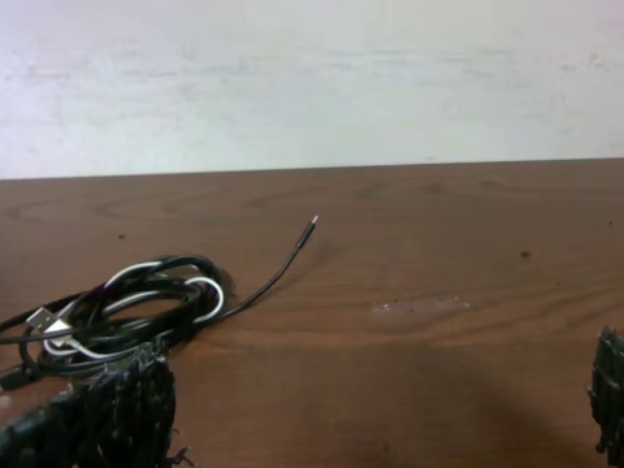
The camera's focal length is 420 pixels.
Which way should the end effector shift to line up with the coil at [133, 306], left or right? left
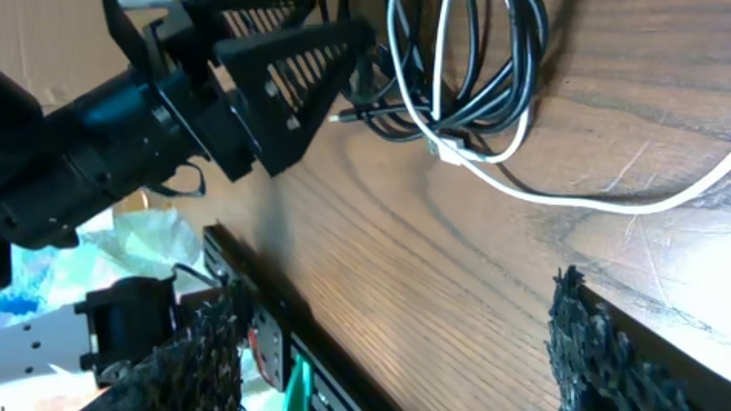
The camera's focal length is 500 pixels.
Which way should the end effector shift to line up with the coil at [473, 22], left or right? right
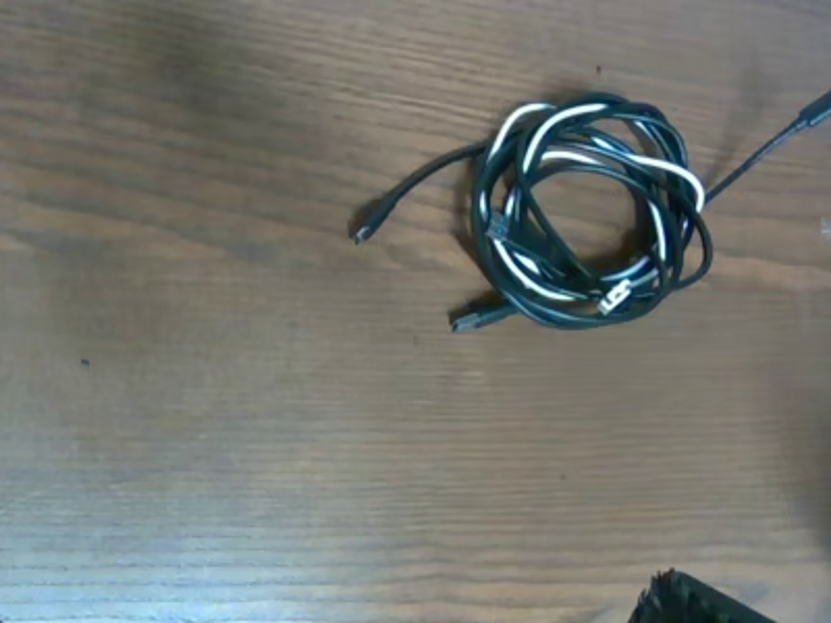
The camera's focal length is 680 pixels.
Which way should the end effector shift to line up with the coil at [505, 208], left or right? right
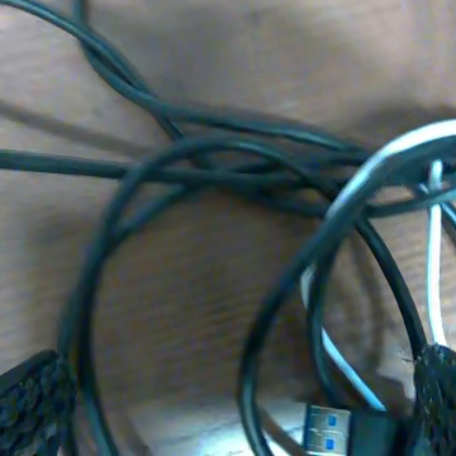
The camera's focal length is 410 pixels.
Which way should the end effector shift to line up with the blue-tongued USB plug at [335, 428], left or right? right
